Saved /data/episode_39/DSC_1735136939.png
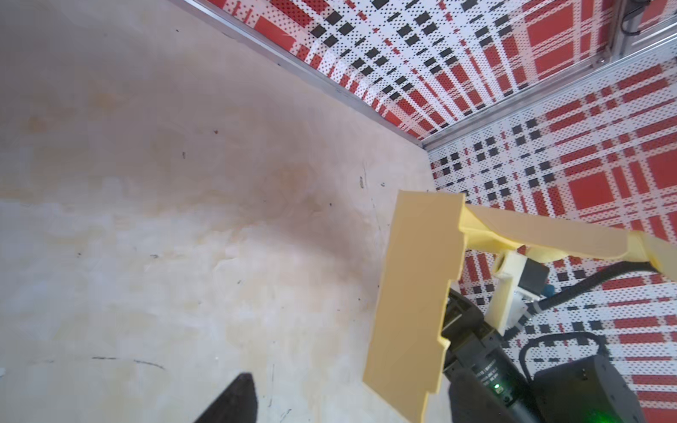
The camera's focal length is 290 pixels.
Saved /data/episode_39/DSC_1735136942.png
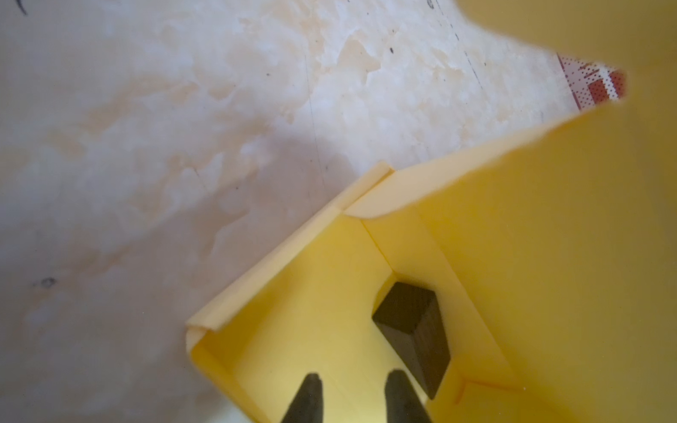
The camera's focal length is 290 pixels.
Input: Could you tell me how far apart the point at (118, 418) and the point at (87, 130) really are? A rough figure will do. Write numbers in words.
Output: four inches
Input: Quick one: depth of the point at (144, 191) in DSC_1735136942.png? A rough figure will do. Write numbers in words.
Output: five inches
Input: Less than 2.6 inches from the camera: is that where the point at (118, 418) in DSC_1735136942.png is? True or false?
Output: false
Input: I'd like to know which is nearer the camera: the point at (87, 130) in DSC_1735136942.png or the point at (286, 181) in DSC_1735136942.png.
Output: the point at (87, 130) in DSC_1735136942.png
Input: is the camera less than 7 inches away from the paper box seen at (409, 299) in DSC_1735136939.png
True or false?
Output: true
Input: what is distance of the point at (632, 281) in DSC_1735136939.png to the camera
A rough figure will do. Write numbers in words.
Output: twenty-three inches
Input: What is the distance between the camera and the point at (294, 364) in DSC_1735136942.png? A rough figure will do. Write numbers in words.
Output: five inches
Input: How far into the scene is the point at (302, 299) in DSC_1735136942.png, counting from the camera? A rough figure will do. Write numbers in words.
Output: six inches
